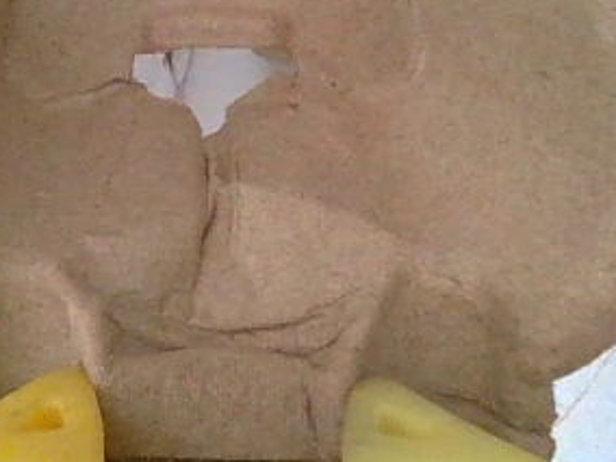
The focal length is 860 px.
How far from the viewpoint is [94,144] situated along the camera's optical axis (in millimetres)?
108

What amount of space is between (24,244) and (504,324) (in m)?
0.054

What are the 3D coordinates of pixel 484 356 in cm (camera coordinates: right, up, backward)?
(2.0, -1.4, -10.1)

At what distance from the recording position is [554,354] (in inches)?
3.70

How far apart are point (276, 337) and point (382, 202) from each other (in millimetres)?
21

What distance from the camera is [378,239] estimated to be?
100 mm

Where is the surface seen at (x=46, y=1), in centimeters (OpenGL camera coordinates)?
(-3.6, 3.1, -11.1)

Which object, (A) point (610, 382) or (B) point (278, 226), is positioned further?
(A) point (610, 382)

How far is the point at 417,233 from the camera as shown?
0.102 meters

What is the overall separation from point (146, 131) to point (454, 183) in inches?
1.57

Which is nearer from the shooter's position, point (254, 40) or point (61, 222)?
point (61, 222)

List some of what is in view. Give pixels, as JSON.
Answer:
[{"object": "cup carrier", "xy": [217, 37]}]

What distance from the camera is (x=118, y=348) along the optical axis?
9.3 cm

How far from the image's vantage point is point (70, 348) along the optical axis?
0.311 ft

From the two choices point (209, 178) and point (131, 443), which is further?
point (209, 178)

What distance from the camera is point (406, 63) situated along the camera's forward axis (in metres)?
0.114

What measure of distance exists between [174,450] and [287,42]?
57mm

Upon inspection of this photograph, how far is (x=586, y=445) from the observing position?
0.413 m
